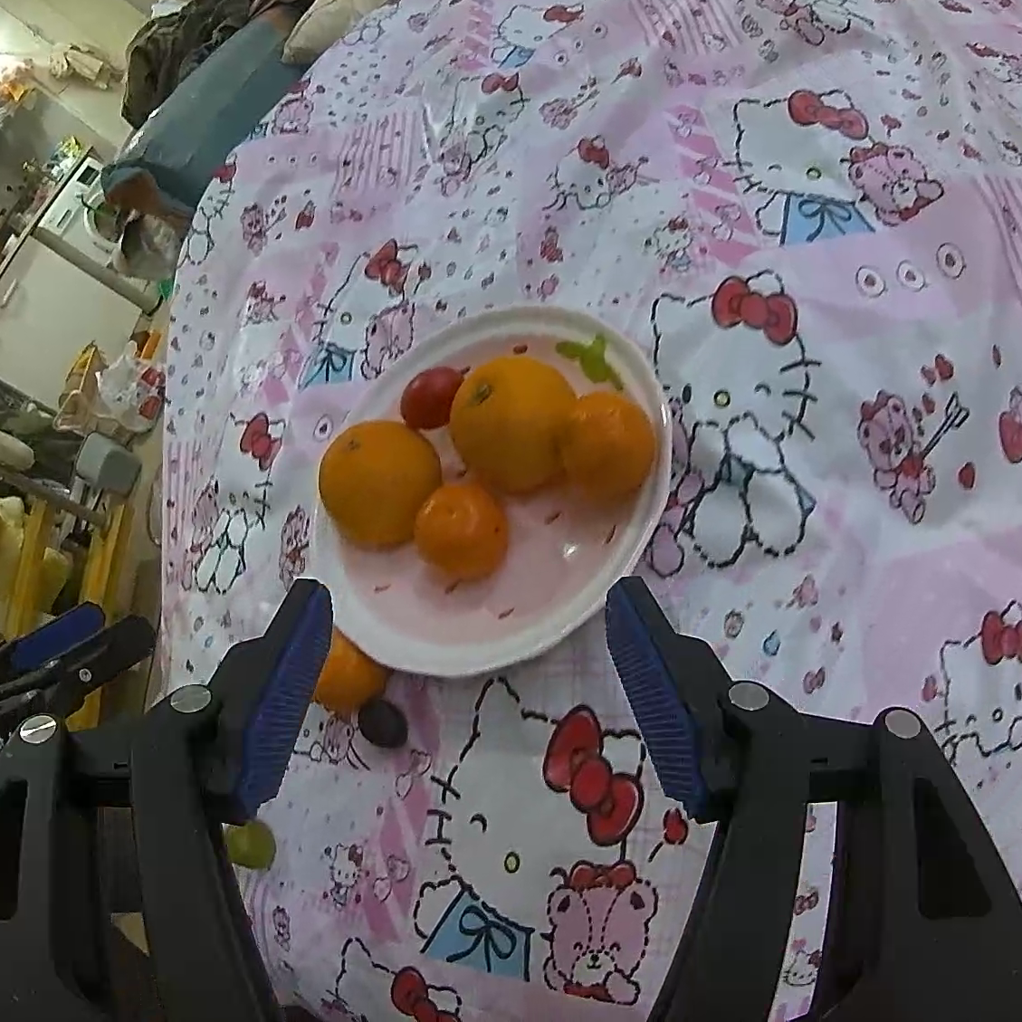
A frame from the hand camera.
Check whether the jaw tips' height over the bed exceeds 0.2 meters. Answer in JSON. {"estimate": false}
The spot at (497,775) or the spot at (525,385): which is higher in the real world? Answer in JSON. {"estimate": "spot at (525,385)"}
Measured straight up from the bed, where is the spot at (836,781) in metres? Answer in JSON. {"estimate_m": 0.123}
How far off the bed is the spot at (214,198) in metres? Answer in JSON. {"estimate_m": 0.082}
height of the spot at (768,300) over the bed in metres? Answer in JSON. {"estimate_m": 0.000}
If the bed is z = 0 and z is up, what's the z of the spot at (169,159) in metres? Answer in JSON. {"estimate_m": 0.146}
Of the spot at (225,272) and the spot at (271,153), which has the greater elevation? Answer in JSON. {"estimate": "spot at (271,153)"}
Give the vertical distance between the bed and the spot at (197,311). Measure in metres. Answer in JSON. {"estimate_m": 0.037}
